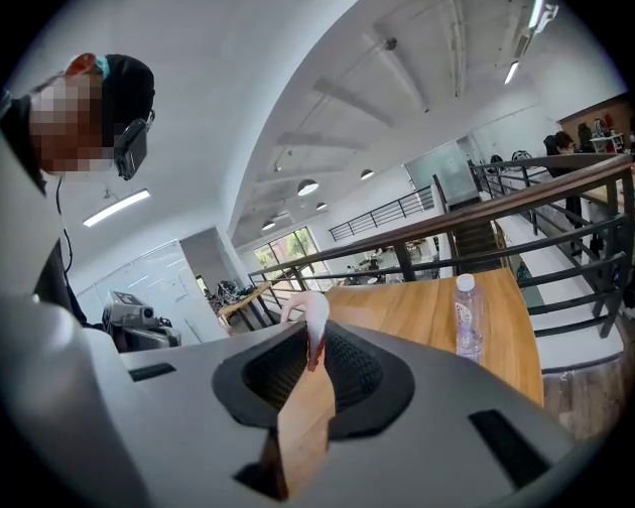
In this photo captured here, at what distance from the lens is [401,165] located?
15.598 feet

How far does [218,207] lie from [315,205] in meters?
4.941

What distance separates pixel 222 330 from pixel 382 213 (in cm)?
647.3

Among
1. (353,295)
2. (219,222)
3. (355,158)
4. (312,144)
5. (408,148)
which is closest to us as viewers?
(353,295)

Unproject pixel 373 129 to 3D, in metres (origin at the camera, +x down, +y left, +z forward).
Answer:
(-3.883, -1.744, 3.801)

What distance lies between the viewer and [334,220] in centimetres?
782.8

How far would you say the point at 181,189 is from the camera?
2.435 meters

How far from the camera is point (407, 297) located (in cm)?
56.8

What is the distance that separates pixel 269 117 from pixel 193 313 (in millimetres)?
3386

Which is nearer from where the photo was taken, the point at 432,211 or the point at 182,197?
the point at 182,197

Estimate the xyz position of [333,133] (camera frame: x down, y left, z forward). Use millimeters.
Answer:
(-3252, -419, 3466)

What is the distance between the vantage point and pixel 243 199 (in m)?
2.019

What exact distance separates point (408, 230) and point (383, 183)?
19.310 feet

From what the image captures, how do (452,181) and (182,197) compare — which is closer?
(182,197)

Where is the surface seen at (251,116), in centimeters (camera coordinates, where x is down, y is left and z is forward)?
(-120.5, 58.2, 100.0)

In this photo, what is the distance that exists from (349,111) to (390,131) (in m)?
2.461

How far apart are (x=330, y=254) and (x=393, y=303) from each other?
65.3 centimetres

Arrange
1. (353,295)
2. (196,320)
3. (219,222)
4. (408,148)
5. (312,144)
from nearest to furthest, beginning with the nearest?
(353,295)
(196,320)
(219,222)
(312,144)
(408,148)

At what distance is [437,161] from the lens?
4.235 metres

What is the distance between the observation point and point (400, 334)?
0.430 meters

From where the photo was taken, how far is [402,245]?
29.58 inches

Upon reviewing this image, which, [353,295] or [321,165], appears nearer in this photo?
[353,295]

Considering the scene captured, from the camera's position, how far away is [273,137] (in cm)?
109.1
